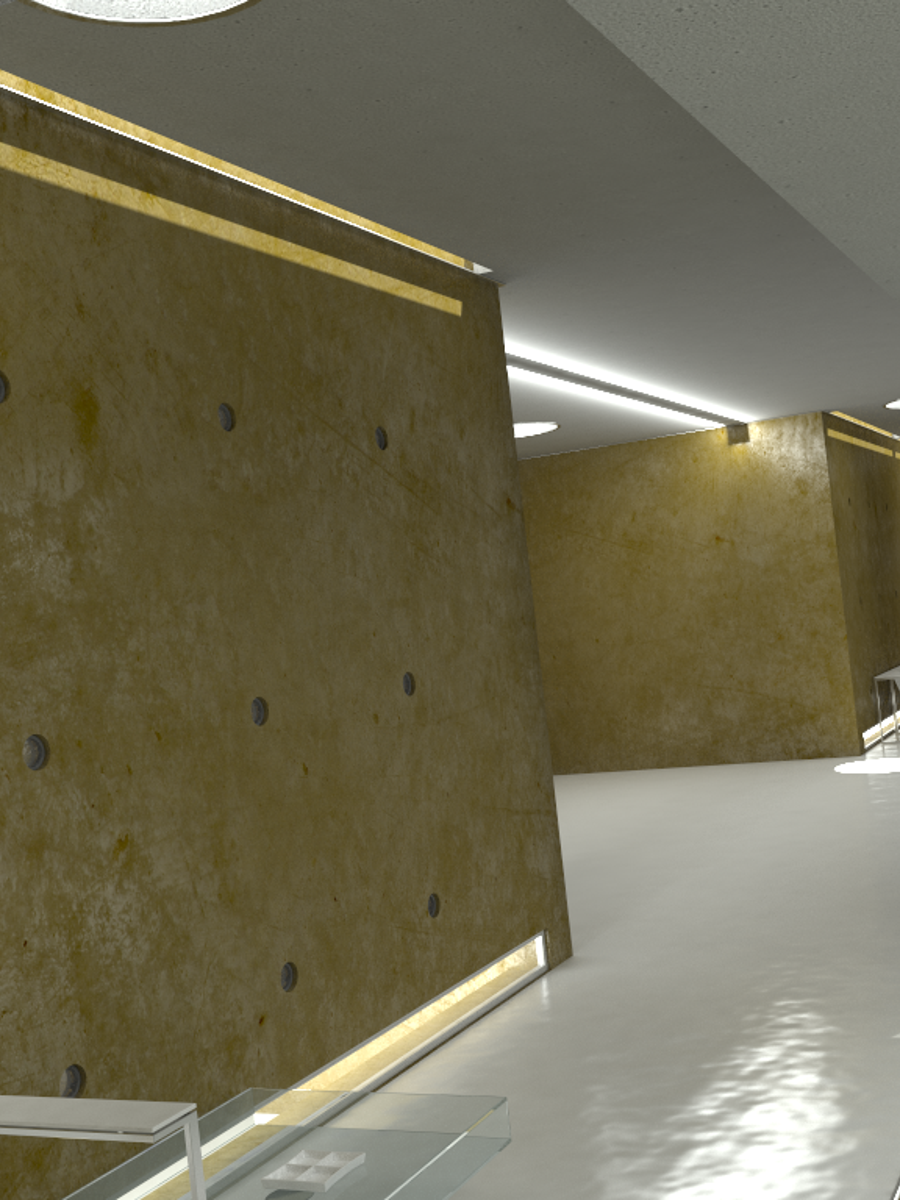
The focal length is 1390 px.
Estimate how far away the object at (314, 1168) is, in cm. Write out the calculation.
Edges: (262, 1183), (365, 1155)
Actual span ≈ 27.4 cm
Span in the image = √((365 − 262)² + (1183 − 1155)²) = 107 px
Depth = focal length × actual span / span in the image = 1390 × 27.4 / 107 = 355.9 cm
